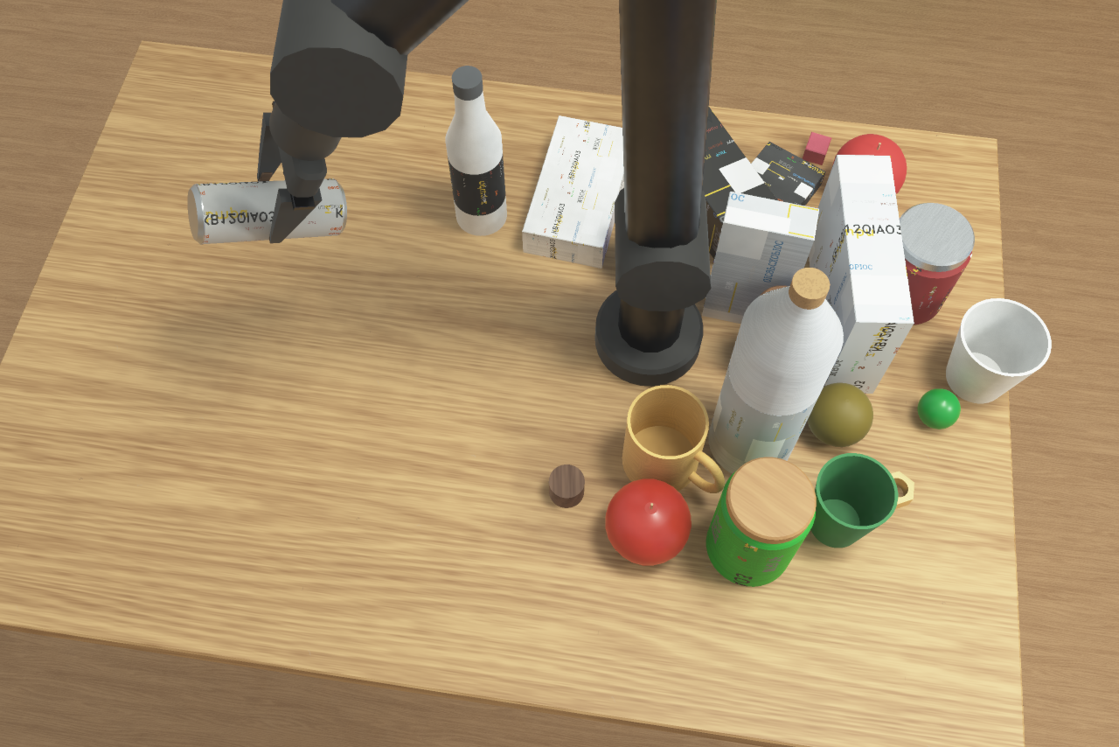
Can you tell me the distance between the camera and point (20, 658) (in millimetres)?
1964

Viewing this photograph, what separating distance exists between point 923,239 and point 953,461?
0.767ft

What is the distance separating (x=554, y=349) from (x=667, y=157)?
1.221ft

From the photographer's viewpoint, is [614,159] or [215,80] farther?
[215,80]

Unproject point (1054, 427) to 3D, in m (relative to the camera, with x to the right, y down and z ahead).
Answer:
(0.996, 0.108, 2.176)

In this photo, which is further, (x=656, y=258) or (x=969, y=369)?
(x=969, y=369)

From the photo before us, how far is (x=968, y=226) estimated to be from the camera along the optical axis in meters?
1.119

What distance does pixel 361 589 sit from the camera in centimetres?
106.8

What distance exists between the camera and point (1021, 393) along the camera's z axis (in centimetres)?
221.1

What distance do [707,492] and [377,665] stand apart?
0.364 meters

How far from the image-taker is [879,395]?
1.167 metres

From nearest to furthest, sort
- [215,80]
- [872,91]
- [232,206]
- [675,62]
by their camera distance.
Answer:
[675,62]
[232,206]
[215,80]
[872,91]

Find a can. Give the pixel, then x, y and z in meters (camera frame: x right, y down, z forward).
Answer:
(255, 212), at (-0.269, -0.143, 0.958)

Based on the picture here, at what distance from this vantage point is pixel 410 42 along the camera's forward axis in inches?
28.14

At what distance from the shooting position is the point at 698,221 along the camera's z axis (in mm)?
984

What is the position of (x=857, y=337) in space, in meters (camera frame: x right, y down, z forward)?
(0.291, -0.035, 1.058)

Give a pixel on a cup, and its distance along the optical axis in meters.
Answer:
(852, 499), 1.095 meters

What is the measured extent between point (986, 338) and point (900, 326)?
18.3cm

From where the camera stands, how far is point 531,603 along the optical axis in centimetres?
106.2
